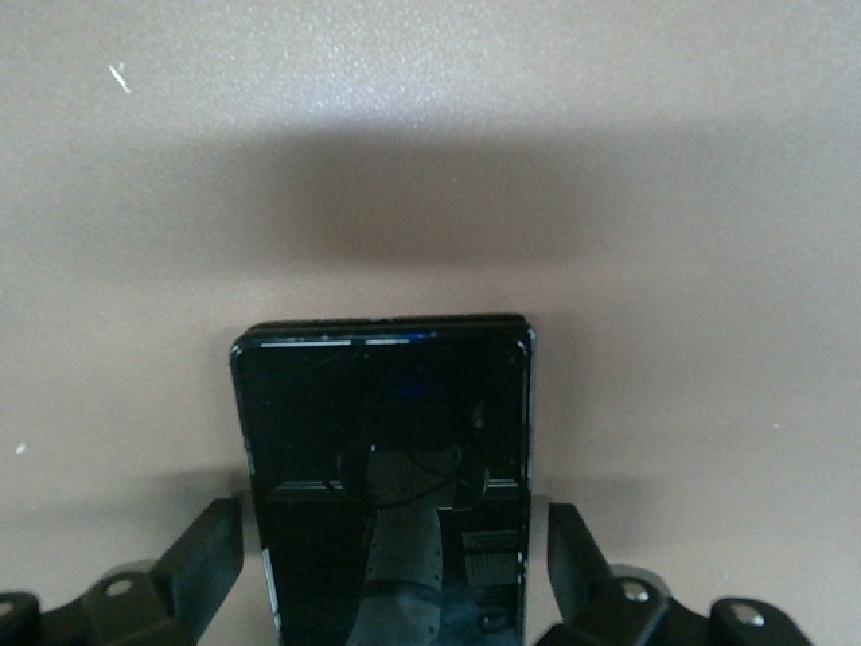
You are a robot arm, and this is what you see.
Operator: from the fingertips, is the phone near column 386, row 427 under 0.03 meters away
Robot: nope
